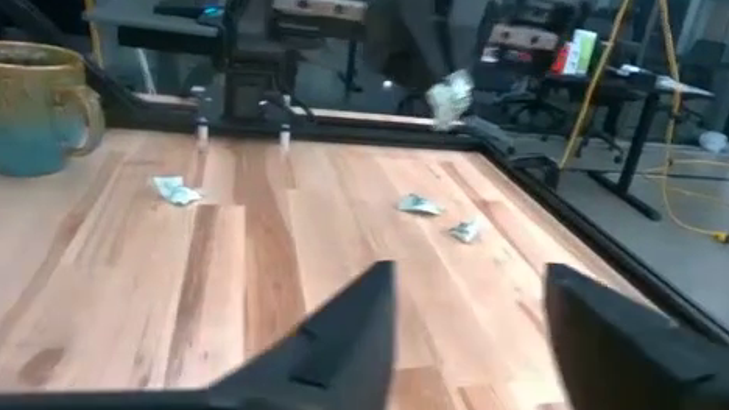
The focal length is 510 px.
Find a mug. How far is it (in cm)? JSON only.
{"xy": [24, 98], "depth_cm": 44.2}
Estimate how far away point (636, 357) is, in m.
0.068
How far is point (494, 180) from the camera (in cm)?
71.8
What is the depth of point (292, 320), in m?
0.361
